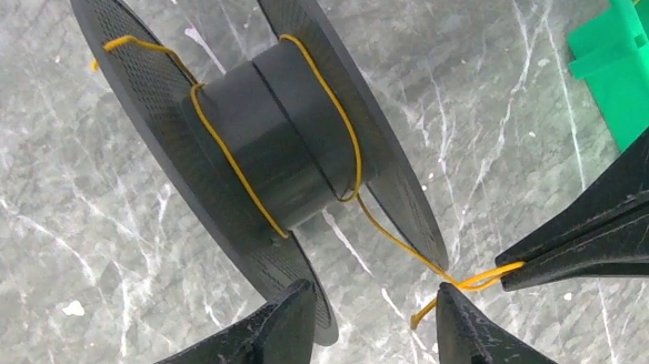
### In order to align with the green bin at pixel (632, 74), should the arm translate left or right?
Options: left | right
right

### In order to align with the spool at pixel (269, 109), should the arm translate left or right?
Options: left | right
left

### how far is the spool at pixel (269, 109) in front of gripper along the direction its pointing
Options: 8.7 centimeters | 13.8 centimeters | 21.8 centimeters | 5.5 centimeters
8.7 centimeters

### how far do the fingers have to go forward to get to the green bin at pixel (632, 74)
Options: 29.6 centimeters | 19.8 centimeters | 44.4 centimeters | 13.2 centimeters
19.8 centimeters

